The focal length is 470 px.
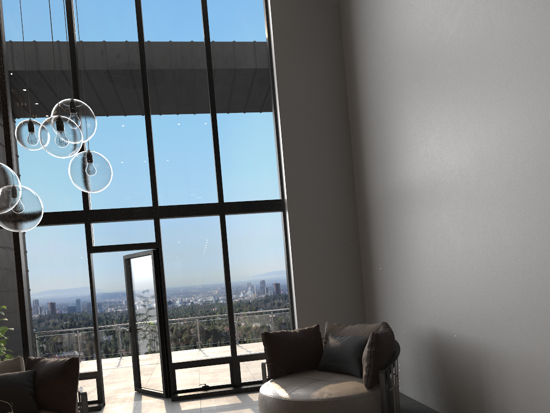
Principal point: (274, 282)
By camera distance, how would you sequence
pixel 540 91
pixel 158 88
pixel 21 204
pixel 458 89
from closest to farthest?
pixel 21 204
pixel 540 91
pixel 458 89
pixel 158 88

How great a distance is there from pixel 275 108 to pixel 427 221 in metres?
2.97

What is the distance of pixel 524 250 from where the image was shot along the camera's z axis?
10.6ft

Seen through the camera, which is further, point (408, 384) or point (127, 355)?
point (127, 355)

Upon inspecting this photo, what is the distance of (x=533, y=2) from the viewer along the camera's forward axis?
2963mm

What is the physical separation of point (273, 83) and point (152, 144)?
6.03 ft

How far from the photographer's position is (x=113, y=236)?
6129 mm

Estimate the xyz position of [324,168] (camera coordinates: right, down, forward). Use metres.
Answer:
(0.66, -1.55, 6.33)

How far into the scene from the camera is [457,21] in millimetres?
3775

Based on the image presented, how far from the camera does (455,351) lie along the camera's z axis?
4228 millimetres

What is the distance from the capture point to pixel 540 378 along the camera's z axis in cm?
319

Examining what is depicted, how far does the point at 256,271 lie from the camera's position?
6.43 m

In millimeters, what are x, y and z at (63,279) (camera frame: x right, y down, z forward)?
(-2713, -48, 6019)

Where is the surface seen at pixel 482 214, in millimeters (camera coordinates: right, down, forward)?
(1617, -533, 3671)

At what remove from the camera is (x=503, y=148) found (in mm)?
3362

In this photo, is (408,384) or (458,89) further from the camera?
(408,384)

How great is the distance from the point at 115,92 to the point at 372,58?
3.30 meters

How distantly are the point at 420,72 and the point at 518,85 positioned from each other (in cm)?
143

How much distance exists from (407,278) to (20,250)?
467 centimetres

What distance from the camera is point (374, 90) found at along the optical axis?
18.0 ft

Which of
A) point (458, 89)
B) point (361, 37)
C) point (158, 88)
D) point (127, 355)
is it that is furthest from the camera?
point (127, 355)

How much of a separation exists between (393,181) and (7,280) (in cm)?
486

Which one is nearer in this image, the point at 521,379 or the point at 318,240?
the point at 521,379
